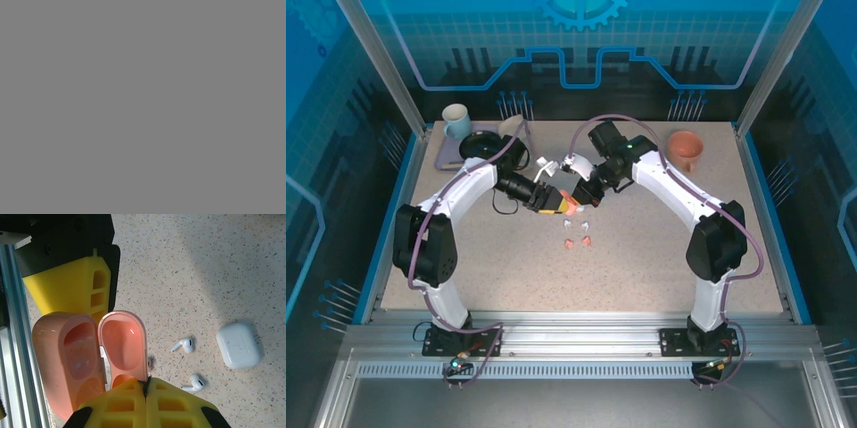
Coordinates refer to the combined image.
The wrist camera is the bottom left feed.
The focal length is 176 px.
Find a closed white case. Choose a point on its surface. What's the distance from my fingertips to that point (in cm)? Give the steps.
Where the fingertips would meet: at (146, 387), depth ≈ 9.3 cm
Closed white case: at (240, 345), depth ≈ 22.5 cm
Forward = object depth − fingertip depth = 22.5 − 9.3 = 13.2 cm
Right of the fingertips ≈ 12.3 cm
Down from the fingertips ≈ -0.5 cm
Straight-line distance = √(forward² + right² + down²) = √(13.2² + 12.3² + (-0.5)²) = 18.0 cm
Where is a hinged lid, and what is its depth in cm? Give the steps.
Location: (123, 345)
Edge pixels: (117, 310), (129, 374)
Size in the image = √((129 − 117)² + (374 − 310)²) = 65 px
Physical size ≈ 3.1 cm
Distance from the camera = focal length × physical size / size in the image = 176 × 3.1 / 65 = 8.4 cm
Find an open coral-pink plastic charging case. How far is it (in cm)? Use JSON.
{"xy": [67, 357], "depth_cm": 8.1}
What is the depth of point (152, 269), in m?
0.297
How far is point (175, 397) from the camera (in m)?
0.070
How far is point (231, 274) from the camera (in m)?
0.262
